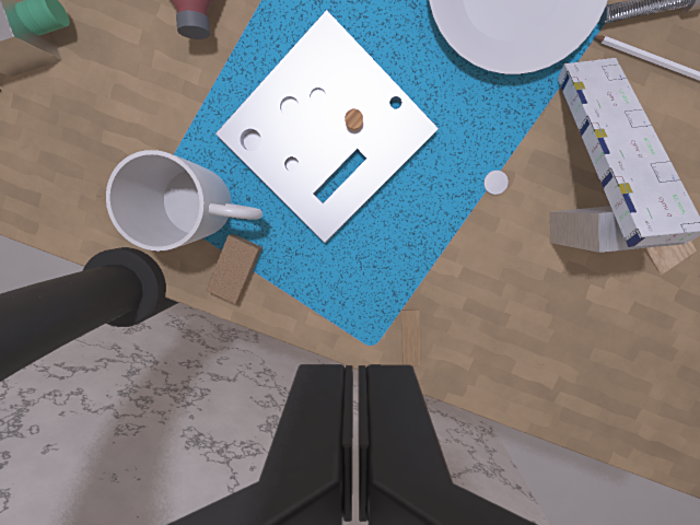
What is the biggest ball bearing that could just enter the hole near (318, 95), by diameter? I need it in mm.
17 mm
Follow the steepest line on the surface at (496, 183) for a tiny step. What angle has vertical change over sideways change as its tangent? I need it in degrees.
0°
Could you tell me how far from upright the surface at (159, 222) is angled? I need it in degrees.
5°
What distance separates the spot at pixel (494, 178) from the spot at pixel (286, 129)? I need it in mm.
229 mm
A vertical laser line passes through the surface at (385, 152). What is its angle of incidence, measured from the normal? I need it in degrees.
0°
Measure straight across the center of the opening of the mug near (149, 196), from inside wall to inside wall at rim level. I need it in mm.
82 mm
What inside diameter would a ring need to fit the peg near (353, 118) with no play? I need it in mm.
19 mm
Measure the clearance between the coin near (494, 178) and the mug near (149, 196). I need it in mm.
238 mm
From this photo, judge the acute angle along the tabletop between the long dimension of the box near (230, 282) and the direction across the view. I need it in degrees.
65°
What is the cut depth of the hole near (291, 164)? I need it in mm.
11 mm
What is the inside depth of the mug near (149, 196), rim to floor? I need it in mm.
84 mm
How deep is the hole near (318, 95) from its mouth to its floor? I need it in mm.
6 mm
